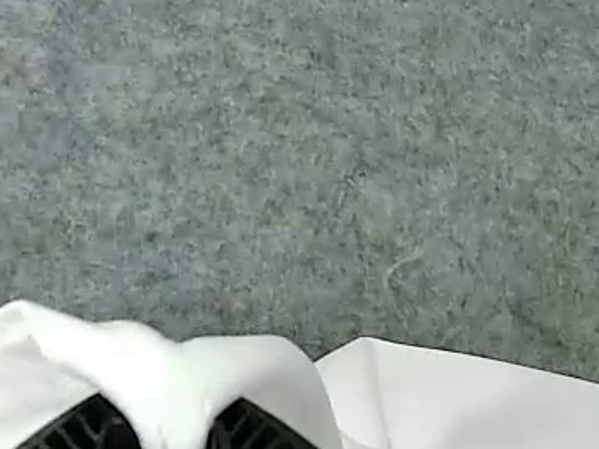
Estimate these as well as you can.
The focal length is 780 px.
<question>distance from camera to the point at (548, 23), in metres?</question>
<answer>Roughly 0.292 m from the viewpoint.</answer>
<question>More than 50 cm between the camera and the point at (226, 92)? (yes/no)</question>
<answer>no</answer>
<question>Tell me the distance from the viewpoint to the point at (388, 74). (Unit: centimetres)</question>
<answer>Approximately 28.0 cm.</answer>
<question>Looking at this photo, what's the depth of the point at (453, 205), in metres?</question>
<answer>Looks like 0.265 m.</answer>
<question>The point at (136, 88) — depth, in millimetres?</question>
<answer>That's 271 mm.</answer>
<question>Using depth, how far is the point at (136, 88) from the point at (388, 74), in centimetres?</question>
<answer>It's about 8.7 cm.</answer>
